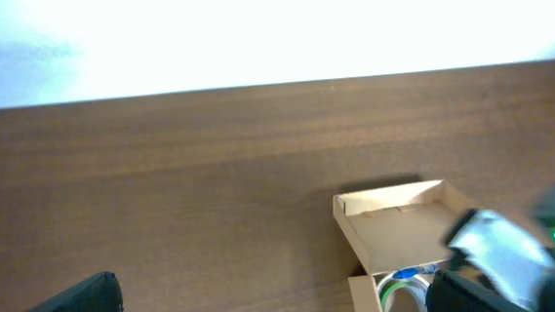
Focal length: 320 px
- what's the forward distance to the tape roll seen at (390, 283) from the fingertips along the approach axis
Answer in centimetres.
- Around 27.9 cm to go.
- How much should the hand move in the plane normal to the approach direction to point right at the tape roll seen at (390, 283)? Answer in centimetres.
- It's 16.3 cm right and 27.5 cm down.
